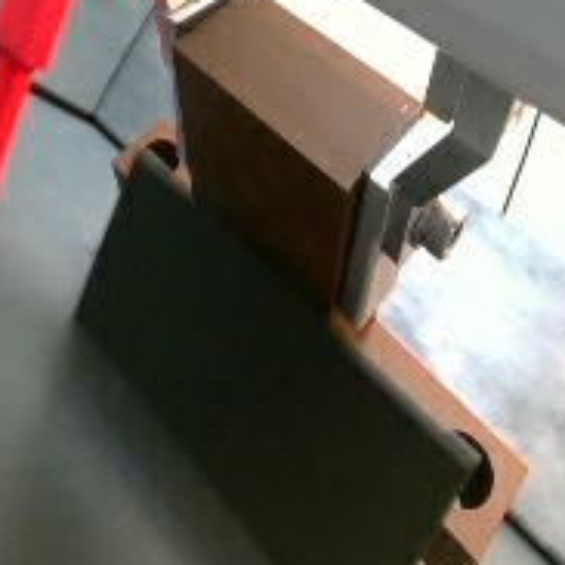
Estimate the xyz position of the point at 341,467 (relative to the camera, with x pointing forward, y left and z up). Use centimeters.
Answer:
(12.3, -1.5, -3.5)

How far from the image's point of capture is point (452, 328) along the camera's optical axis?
0.382 meters

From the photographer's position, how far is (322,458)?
4.90 inches

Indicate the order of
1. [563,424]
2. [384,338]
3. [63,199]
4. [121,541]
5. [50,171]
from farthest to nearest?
[563,424] → [50,171] → [63,199] → [384,338] → [121,541]

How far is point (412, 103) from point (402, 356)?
73mm

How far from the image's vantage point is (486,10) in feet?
0.213

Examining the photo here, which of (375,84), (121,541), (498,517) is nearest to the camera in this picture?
(121,541)

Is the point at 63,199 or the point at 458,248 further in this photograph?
the point at 458,248

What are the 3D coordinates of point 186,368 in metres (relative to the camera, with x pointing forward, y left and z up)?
(0.142, 0.029, -0.019)

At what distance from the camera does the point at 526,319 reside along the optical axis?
1.293 feet

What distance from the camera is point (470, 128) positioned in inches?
3.66

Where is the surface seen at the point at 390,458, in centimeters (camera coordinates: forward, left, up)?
(11.8, -2.6, -3.2)

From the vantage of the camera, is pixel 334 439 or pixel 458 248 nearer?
pixel 334 439

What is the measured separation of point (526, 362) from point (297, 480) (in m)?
0.305

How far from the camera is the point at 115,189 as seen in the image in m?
0.334

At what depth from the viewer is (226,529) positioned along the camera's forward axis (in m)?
0.125

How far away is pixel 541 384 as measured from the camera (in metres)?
0.364

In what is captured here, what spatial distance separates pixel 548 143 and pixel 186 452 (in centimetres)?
73.4

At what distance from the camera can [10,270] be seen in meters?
0.156

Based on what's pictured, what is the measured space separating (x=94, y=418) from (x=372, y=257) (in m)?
0.078

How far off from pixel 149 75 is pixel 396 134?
1.503 feet

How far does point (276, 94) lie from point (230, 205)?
1.17 inches

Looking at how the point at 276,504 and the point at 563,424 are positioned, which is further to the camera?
the point at 563,424
